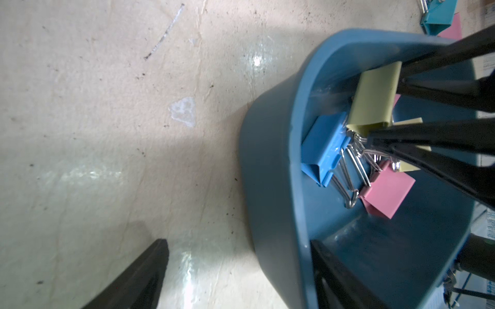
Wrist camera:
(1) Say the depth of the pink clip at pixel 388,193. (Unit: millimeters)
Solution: 171 mm
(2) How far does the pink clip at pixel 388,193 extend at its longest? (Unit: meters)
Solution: 0.048 m
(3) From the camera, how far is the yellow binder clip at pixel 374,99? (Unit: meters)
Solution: 0.118 m
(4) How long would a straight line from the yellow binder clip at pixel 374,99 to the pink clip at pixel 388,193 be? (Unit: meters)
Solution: 0.105 m
